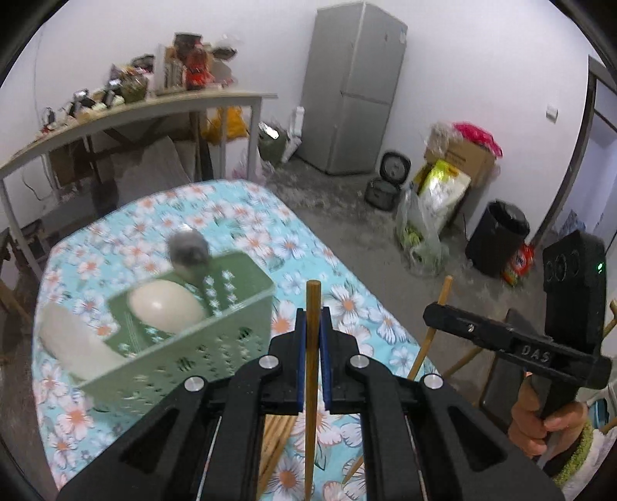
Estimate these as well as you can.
Prompt: Tell me which of the surface at <293, 89> and the surface at <476, 255> is more distant from the lens. Answer in a sentence.
Response: Checking the surface at <293, 89> against the surface at <476, 255>, the farther from the camera turns out to be the surface at <293, 89>.

Prompt: What's the camera depth reading for the surface at <494, 310>? Tell me briefly.
Response: Measured from the camera, the surface at <494, 310> is 109cm away.

Prompt: Kindly provide the distance between the surface at <476, 255> and the surface at <478, 148>. Answer in a sentence.
Response: The 3D distance between the surface at <476, 255> and the surface at <478, 148> comes to 73cm.

Prompt: How far away does the surface at <400, 273> sit from the point where this was shot? Answer in a sentence.
Response: Looking through the camera, the surface at <400, 273> is about 120cm away.

Prompt: In this picture, how far from the camera is the surface at <478, 148>? Tell me briefly.
Response: The surface at <478, 148> lies at roughly 113cm from the camera.

Prompt: Is the surface at <229, 256> or is the surface at <332, 163> the farther one from the camera? Answer in a sentence.
Response: Of the surface at <229, 256> and the surface at <332, 163>, the one farther from the camera is the surface at <332, 163>.

